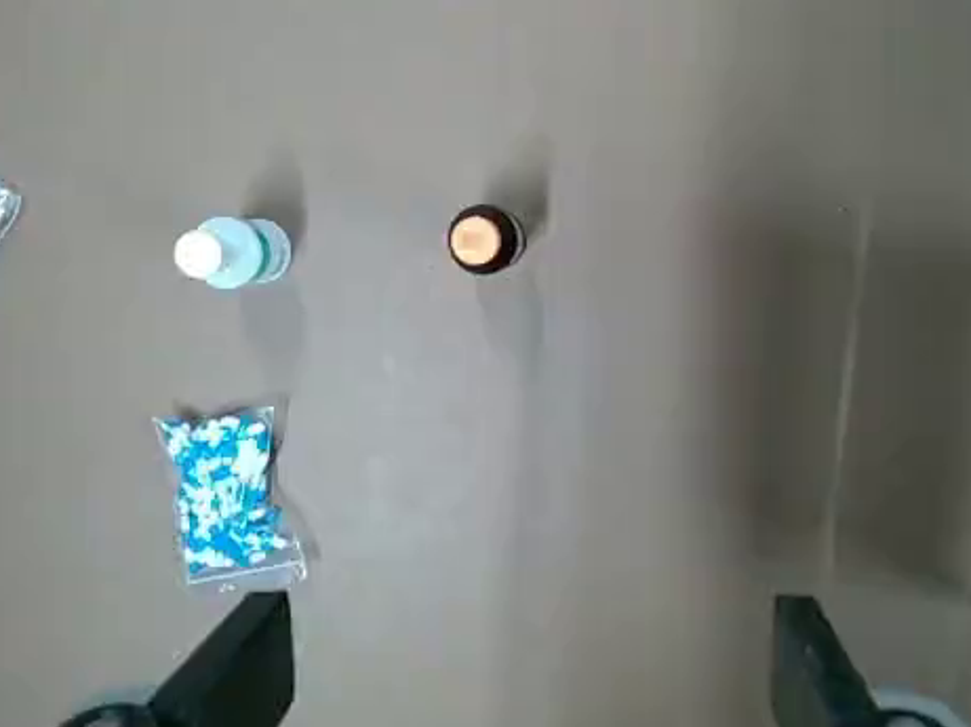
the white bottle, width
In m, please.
0.045 metres.
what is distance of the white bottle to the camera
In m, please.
0.509 metres.
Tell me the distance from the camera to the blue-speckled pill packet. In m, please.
0.613 metres.
